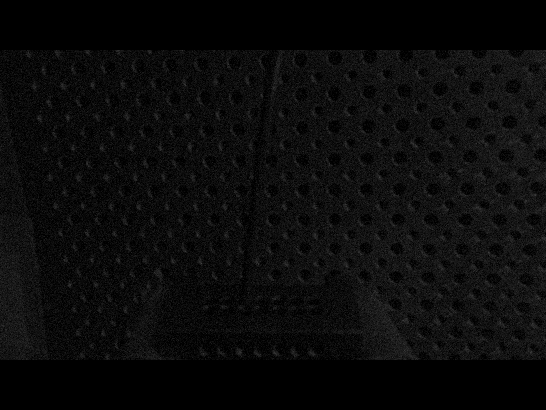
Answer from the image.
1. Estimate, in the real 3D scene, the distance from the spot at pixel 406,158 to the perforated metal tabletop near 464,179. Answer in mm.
37
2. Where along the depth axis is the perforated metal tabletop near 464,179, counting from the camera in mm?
351
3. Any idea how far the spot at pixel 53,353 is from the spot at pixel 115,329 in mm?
59
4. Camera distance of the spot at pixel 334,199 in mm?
364
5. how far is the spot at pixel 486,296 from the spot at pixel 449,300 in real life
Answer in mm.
23
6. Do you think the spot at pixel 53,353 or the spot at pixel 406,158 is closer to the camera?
spot at pixel 406,158
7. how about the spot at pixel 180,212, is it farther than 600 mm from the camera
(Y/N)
N
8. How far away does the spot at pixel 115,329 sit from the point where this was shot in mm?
414
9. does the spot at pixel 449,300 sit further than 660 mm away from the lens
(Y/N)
N
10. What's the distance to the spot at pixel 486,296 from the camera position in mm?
373
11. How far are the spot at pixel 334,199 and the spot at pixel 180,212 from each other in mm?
103
